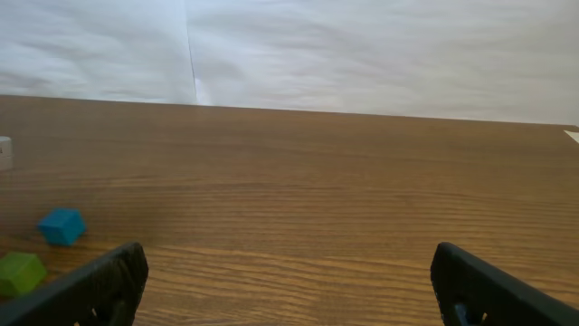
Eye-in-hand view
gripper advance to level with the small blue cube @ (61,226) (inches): 6.3
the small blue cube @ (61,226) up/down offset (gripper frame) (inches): 4.9 down
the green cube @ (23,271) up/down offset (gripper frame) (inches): 5.0 down
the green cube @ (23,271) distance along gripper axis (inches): 4.1
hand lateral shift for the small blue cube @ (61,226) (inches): 9.3 left
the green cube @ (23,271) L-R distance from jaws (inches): 9.1 left
